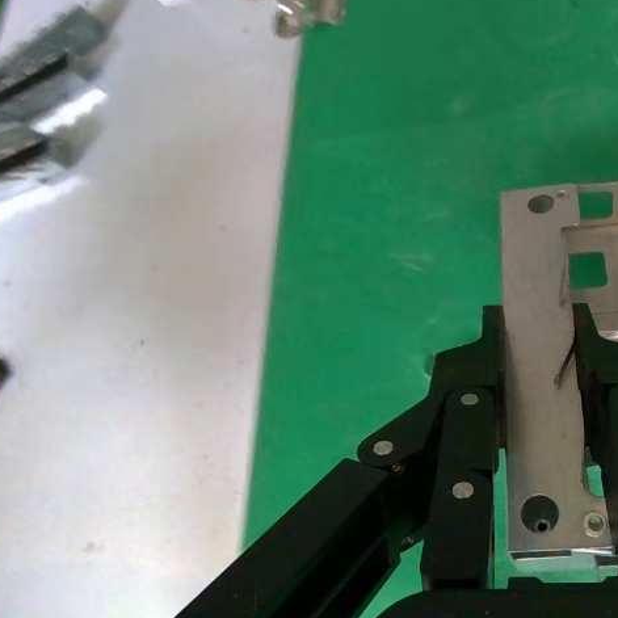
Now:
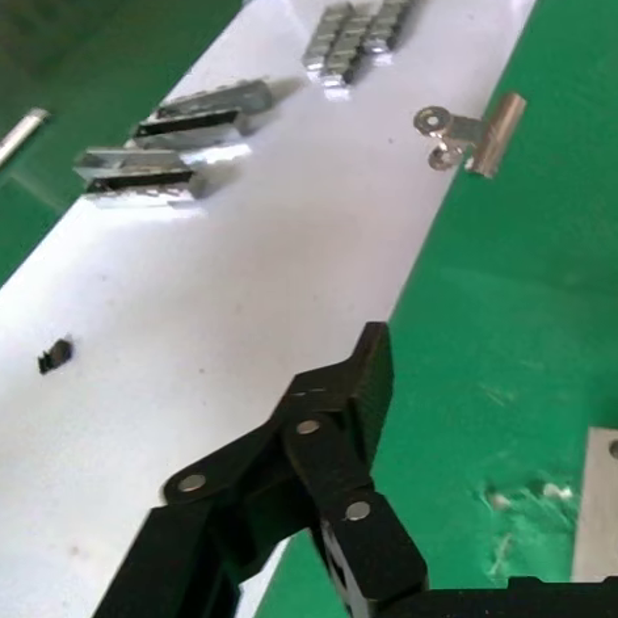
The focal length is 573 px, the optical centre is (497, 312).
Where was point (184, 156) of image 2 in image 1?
[37, 125]
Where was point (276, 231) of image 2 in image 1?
[162, 173]
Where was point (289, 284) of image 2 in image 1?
[195, 223]
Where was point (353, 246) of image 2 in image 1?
[246, 160]
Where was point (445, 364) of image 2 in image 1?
[348, 246]
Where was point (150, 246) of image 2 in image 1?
[41, 233]
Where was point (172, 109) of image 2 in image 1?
[0, 75]
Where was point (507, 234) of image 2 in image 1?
[374, 80]
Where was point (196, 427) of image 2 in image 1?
[157, 397]
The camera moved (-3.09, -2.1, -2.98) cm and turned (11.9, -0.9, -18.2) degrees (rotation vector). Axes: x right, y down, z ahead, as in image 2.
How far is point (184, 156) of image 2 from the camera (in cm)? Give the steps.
Same point in image 1: (37, 125)
Lens distortion: too large to triangulate
Depth ~ 59.7 cm
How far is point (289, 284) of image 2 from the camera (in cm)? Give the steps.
Same point in image 1: (195, 223)
Lens distortion: small
Without the rotation = (195, 223) rotated by (-11.9, 0.9, 18.2) degrees = (237, 256)
Shift in x = 237 - 289 = -52 px
Pixels from centre = 237 - 497 = -260 px
Depth = (focal length * move right - pixels from centre * move ahead) / shift = (573 * (-3.09) - (-260) * (-2.98)) / (-52) = (-1770.57 - 774.8) / (-52) = -2545.37 / (-52) = 48.9 cm
